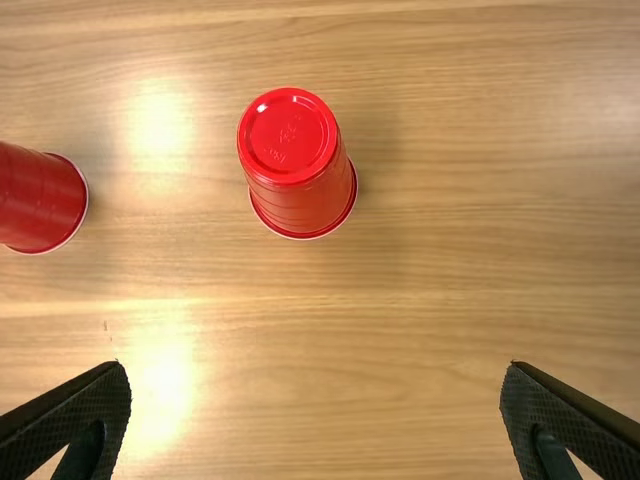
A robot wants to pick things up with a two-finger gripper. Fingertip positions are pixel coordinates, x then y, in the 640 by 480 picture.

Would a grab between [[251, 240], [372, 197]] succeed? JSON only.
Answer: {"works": false, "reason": "slips"}

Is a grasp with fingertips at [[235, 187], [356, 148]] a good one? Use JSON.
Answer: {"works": true}

